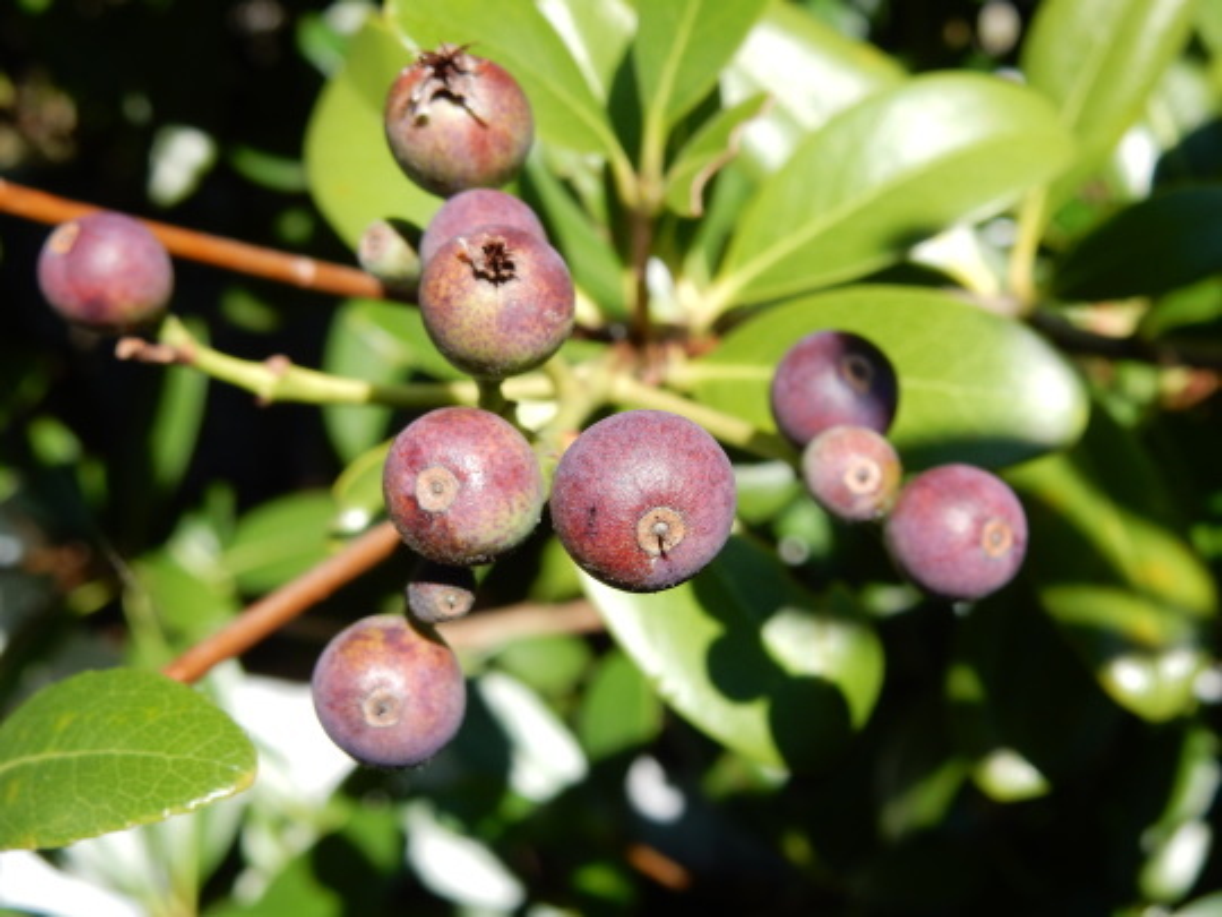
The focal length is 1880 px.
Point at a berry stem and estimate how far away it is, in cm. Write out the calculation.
Location: (306, 381)
Opposite edges: (116, 349), (546, 395)
Span in the image = sqrt((546 - 116)^2 + (395 - 349)^2) = 432 px
Actual span ≈ 3.1 cm
Distance from the camera = focal length * actual span / span in the image = 1880 * 3.1 / 432 = 13.5 cm
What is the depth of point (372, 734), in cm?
12.1
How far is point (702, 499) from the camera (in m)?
0.108
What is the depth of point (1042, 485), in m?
0.167
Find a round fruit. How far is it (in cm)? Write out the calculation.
Location: (643, 499)
Opposite edges: (560, 537), (727, 463)
Span in the image = sqrt((727 - 560)^2 + (537 - 463)^2) = 183 px
Actual span ≈ 1.0 cm
Distance from the camera = focal length * actual span / span in the image = 1880 * 1.0 / 183 = 10.3 cm
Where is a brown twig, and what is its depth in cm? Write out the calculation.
Location: (286, 603)
Opposite edges: (173, 678), (397, 533)
Span in the image = sqrt((397 - 173)^2 + (678 - 533)^2) = 267 px
Actual span ≈ 1.7 cm
Distance from the camera = focal length * actual span / span in the image = 1880 * 1.7 / 267 = 12.0 cm
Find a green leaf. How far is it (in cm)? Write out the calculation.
Location: (933, 363)
Opposite edges: (725, 340), (1087, 404)
Span in the image = sqrt((1087 - 725)^2 + (404 - 340)^2) = 368 px
Actual span ≈ 2.7 cm
Distance from the camera = focal length * actual span / span in the image = 1880 * 2.7 / 368 = 13.8 cm
